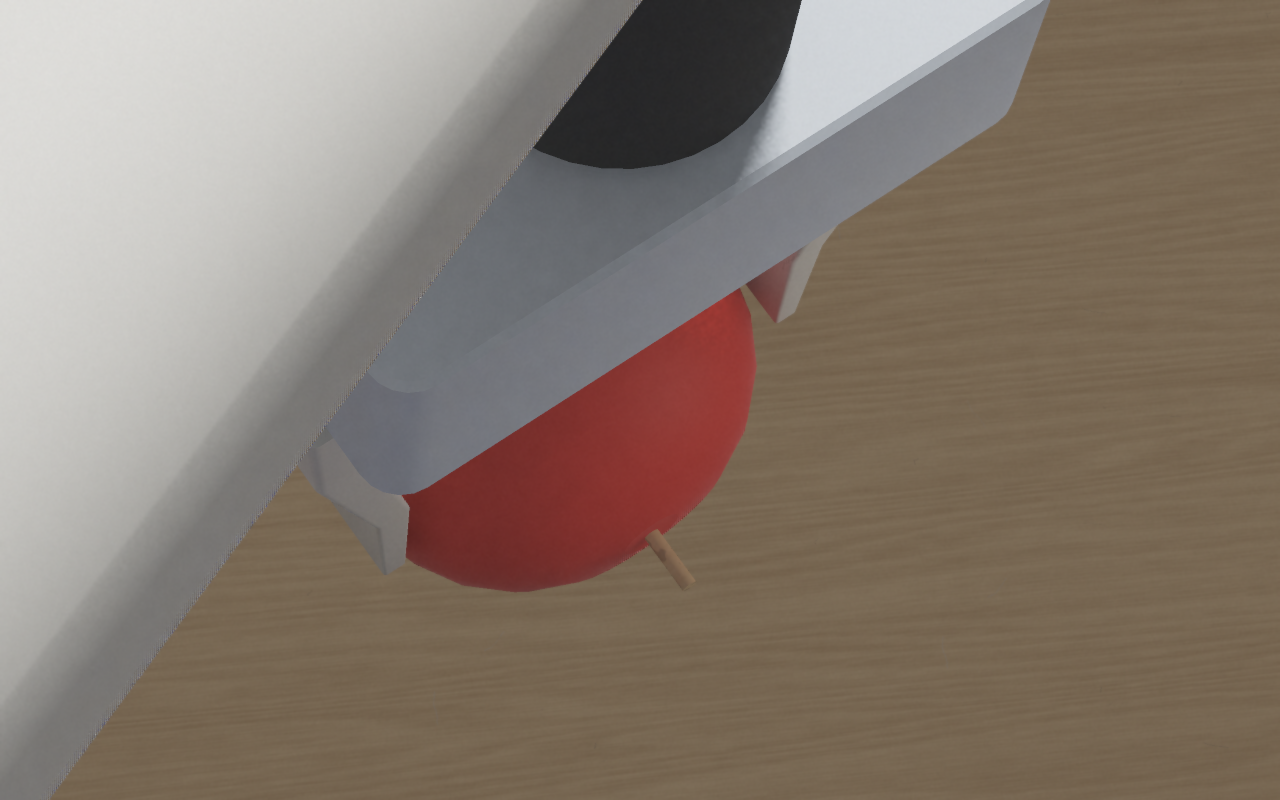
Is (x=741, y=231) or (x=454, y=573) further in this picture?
(x=454, y=573)

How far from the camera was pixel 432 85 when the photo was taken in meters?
0.401

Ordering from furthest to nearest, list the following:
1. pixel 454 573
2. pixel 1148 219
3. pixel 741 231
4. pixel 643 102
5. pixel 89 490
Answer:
pixel 1148 219, pixel 454 573, pixel 741 231, pixel 643 102, pixel 89 490

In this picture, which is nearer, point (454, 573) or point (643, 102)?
point (643, 102)

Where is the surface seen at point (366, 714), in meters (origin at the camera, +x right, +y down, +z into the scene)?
(-0.117, 0.135, 2.085)

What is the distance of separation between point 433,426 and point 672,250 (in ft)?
0.124

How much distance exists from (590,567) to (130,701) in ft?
4.415

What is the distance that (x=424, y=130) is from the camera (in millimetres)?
399

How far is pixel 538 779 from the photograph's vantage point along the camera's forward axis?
2.079 meters

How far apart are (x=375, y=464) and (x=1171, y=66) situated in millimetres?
1725

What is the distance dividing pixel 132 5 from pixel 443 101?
3.1 centimetres

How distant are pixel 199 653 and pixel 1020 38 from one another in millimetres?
1481

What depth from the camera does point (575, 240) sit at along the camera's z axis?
0.611m

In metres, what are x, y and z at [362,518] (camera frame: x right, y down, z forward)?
(-0.040, 0.017, 0.703)

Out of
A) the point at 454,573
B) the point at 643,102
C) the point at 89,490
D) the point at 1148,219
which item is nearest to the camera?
the point at 89,490

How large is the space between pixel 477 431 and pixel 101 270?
0.264m

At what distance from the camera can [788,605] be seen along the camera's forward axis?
2140mm

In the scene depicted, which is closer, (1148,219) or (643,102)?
(643,102)

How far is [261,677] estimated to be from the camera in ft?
6.850

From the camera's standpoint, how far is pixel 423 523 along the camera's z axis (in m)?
0.737

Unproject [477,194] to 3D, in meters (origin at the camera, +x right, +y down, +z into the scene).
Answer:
(-0.014, -0.017, 0.413)

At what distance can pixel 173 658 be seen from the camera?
2.087 m

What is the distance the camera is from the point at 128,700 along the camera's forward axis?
6.804 ft
